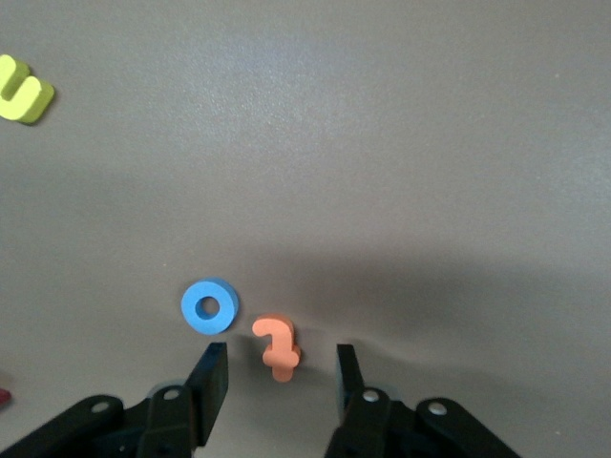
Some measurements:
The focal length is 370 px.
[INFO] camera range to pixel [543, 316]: 16.4 centimeters.
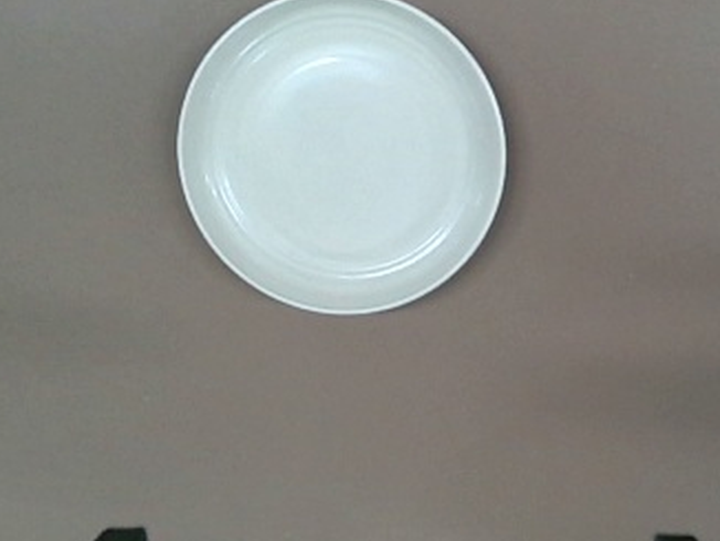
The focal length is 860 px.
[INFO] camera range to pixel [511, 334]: 56.4 centimeters.
